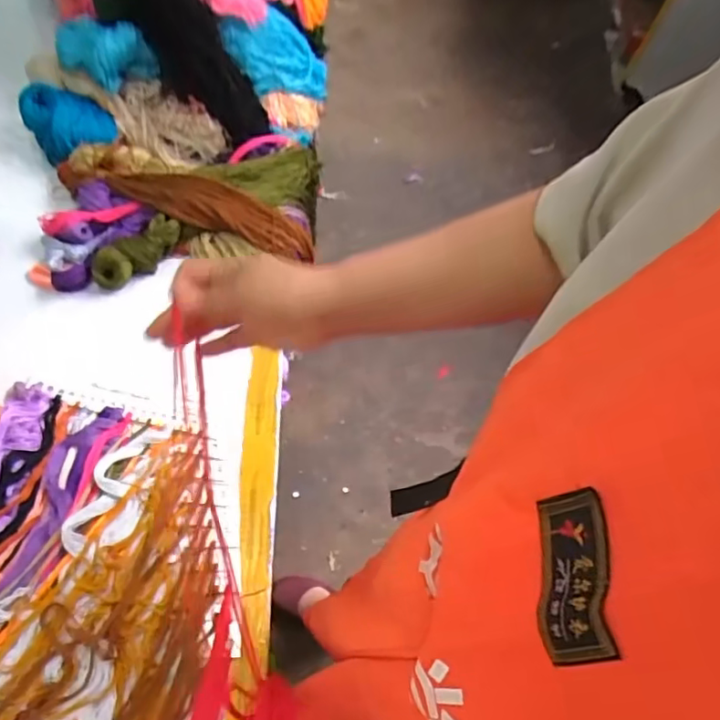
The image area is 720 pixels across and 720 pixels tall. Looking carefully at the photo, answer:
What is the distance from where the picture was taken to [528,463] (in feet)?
0.81

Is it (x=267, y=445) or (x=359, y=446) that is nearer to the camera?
(x=267, y=445)

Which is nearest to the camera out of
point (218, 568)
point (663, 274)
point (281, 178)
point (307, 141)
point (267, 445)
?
point (663, 274)

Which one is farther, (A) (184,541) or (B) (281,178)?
(B) (281,178)

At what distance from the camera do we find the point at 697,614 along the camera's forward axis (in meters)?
0.18

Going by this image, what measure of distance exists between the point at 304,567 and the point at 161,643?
0.72 meters

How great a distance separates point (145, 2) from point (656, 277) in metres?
0.86

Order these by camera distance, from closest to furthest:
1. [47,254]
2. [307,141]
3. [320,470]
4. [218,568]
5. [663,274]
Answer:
[663,274], [218,568], [47,254], [307,141], [320,470]

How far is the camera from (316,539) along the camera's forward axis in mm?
1300

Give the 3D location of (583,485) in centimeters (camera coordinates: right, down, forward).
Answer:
(7.9, 4.8, 22.3)

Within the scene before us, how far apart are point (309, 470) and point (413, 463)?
0.27m

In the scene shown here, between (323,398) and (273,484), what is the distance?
0.75 meters

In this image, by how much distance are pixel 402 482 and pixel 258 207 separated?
0.85 m

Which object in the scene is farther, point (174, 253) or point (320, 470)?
point (320, 470)

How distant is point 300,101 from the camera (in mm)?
1024

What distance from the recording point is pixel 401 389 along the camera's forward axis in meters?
1.49

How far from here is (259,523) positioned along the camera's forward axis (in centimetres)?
66.4

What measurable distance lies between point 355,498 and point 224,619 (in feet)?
2.69

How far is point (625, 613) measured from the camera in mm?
190

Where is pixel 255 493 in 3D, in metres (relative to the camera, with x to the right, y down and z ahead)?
(-0.127, 0.164, 0.681)

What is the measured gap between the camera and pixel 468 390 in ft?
5.10

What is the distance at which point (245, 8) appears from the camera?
94.9cm

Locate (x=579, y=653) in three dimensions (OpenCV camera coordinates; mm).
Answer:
(72, 98, 193)
